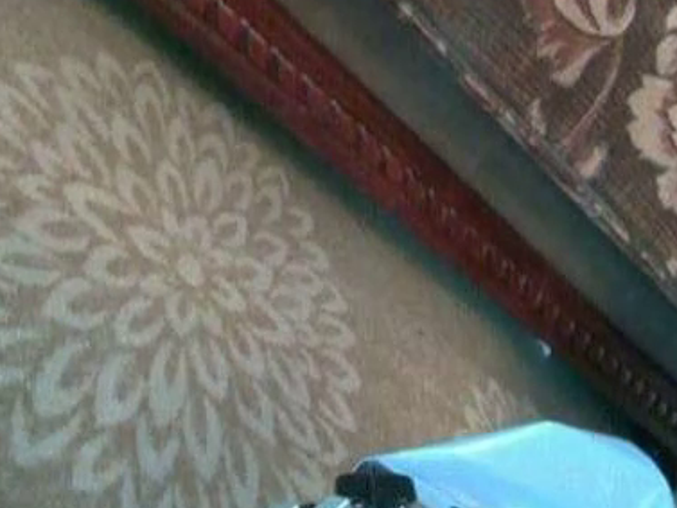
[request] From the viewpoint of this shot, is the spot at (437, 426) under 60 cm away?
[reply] no
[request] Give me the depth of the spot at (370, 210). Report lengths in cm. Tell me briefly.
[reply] Its depth is about 86.7 cm.
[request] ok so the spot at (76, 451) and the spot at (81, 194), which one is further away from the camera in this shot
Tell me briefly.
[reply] The spot at (81, 194) sits farther back.
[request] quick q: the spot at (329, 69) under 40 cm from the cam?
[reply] no
